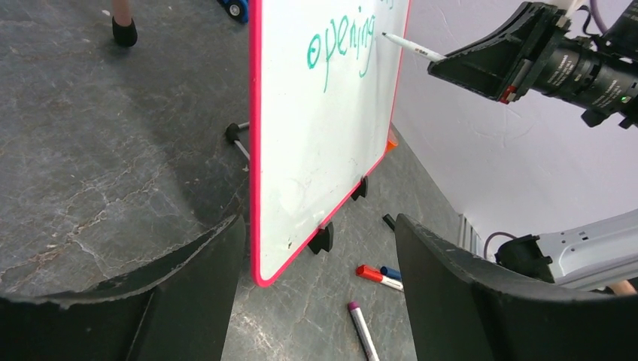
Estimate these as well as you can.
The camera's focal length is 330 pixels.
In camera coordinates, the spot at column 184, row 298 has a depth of 8.5 cm.
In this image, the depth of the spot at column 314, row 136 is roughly 28.5 cm.
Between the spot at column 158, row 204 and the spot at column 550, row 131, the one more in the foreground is the spot at column 158, row 204.
